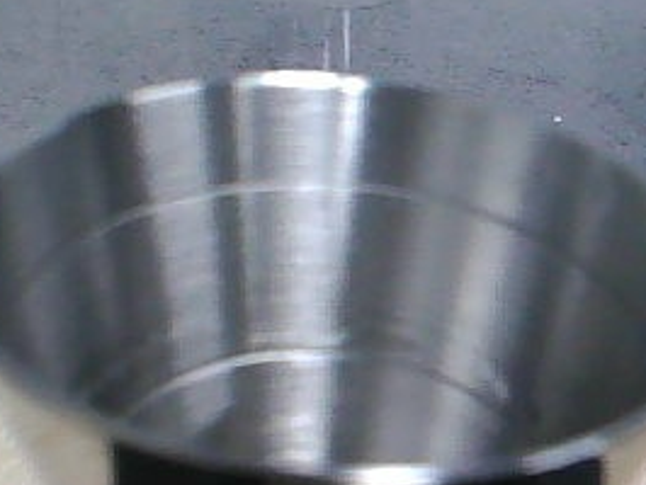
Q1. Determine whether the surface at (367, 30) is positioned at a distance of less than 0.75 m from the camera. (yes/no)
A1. Yes

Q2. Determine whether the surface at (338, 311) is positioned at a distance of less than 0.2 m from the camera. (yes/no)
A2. Yes

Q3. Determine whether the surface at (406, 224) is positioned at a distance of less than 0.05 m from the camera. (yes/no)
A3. No

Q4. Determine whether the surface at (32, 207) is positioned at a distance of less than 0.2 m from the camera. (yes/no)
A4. Yes

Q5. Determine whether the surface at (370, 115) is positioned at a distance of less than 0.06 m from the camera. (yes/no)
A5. No

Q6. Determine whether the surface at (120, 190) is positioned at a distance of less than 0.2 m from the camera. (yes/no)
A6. Yes

